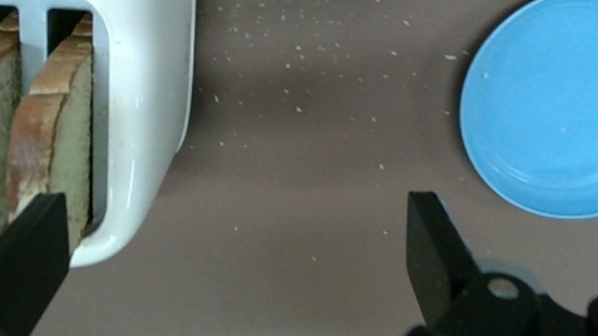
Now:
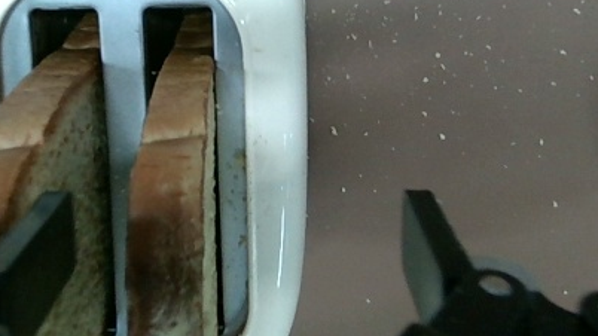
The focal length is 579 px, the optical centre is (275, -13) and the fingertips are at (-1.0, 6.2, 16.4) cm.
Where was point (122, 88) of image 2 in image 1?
[32, 59]
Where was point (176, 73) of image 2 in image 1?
[62, 53]
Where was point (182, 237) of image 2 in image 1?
[39, 147]
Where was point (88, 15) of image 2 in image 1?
[14, 9]
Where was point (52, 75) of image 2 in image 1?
out of view
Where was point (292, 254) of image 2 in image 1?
[142, 176]
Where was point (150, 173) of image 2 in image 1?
[26, 111]
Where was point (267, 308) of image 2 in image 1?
[118, 207]
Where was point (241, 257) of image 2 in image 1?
[104, 174]
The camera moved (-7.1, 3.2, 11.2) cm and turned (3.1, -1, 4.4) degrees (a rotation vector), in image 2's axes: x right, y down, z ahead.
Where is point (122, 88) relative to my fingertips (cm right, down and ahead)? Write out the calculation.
In image 1: (32, 59)
Lens distortion: small
With the camera's turn undone = (32, 59) rotated by (-3.1, 1, -4.4) degrees = (49, 109)
Disparity in x = 49 − 122 = -73 px
Pixels from centre = 49 − 275 = -226 px
Depth = (focal length × move right − pixels from centre × move ahead) / disparity = (579 × (-7.1) − (-226) × 11.2) / (-73) = (-4110.9 − (-2531.2)) / (-73) = -1579.7 / (-73) = 21.6 cm
Right of the camera = (x − centre x) × depth / focal length = (122 − 275) × 21.6 / 579 = -5.7 cm
Down from the camera = (y − centre y) × depth / focal length = (88 − (-13)) × 21.6 / 579 = 3.8 cm
Offset = (right, down, depth) − fingertips = (-5.7, 3.8, 21.6) − (-1.0, 6.2, 16.4) = (-4.7, -2.4, 5.2) cm
Is that point where the fingertips would close? no
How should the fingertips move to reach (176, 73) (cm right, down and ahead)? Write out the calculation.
In image 1: (62, 53)
Lens distortion: small
With the camera's turn undone = (62, 53) rotated by (-3.1, 1, -4.4) degrees = (79, 100)
Disparity in x = 79 − 176 = -97 px
Pixels from centre = 79 − 275 = -196 px
Depth = (focal length × move right − pixels from centre × move ahead) / disparity = (579 × (-7.1) − (-196) × 11.2) / (-97) = (-4110.9 − (-2195.2)) / (-97) = -1915.7 / (-97) = 19.7 cm
Right of the camera = (x − centre x) × depth / focal length = (176 − 275) × 19.7 / 579 = -3.4 cm
Down from the camera = (y − centre y) × depth / focal length = (73 − (-13)) × 19.7 / 579 = 2.9 cm
Offset = (right, down, depth) − fingertips = (-3.4, 2.9, 19.7) − (-1.0, 6.2, 16.4) = (-2.4, -3.3, 3.3) cm
Is that point where the fingertips would close? no
